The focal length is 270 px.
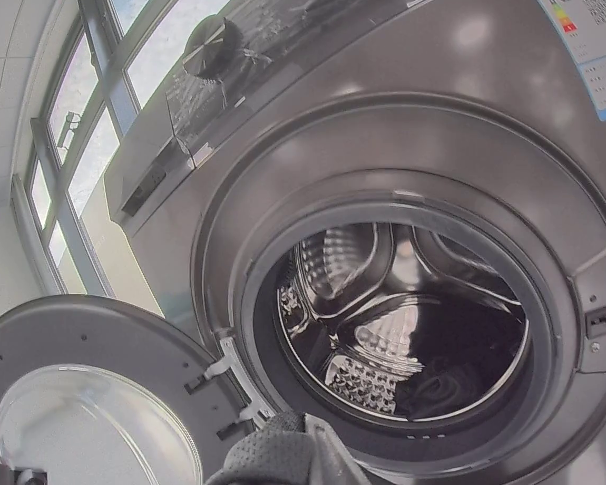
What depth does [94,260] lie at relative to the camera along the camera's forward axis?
2132mm

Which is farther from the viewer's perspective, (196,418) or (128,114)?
(128,114)

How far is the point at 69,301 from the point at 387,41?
0.40 metres

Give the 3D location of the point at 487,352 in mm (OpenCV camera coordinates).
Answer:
(311, 175, 384)

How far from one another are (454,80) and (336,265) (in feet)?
1.44

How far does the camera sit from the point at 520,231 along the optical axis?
15.6 centimetres

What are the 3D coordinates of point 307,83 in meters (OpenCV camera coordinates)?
(0.004, -0.118, 0.190)

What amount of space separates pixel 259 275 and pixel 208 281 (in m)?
0.09

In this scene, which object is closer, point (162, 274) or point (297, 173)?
point (297, 173)

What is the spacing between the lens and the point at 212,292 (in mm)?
319

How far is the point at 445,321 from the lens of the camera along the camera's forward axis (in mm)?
473

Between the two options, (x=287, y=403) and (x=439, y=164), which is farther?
(x=287, y=403)

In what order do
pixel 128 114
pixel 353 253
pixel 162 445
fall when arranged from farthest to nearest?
1. pixel 128 114
2. pixel 353 253
3. pixel 162 445

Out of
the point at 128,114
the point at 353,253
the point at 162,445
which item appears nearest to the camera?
the point at 162,445

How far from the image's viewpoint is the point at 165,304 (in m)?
0.36

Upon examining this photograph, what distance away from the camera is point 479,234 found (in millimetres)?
168

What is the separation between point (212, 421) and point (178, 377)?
74 mm

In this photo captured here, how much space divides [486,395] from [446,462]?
3.66 inches

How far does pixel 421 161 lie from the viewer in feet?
0.58

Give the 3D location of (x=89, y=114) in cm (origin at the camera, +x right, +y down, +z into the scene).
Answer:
(-154.4, -99.1, 161.1)

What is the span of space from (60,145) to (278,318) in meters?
2.70

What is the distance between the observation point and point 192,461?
272mm

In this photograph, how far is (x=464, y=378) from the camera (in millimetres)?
308
